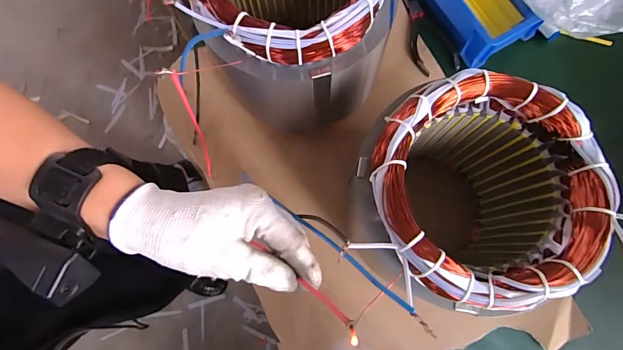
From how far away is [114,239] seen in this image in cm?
23.4

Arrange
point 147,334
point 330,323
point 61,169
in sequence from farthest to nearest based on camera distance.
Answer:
point 147,334 > point 330,323 > point 61,169

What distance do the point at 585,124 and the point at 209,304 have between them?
3.632 feet

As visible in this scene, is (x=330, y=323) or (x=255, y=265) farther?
(x=330, y=323)

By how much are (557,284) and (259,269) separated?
172mm

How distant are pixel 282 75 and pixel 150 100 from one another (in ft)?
3.800

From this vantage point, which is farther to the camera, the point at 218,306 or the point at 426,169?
the point at 218,306

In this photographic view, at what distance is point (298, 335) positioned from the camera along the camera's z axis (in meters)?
0.413

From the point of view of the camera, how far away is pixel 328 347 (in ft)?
1.231

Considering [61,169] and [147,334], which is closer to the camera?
[61,169]

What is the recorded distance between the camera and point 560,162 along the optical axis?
22.9 centimetres

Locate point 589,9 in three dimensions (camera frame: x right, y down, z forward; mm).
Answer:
(240, -143, 297)

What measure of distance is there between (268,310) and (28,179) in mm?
300

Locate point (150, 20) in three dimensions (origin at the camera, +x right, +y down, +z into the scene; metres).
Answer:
(-0.587, -0.568, 1.327)

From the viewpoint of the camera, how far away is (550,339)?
320mm

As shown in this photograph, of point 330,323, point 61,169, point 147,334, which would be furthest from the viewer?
point 147,334

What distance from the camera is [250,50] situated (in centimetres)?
24.5

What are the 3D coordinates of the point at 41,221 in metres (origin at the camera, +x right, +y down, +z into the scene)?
(-0.173, 0.029, 0.238)

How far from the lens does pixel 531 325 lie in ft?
1.085

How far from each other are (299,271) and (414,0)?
0.339 m

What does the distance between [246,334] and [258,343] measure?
0.044 m

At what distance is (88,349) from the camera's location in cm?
111.7

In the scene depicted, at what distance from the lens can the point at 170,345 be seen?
110.8cm
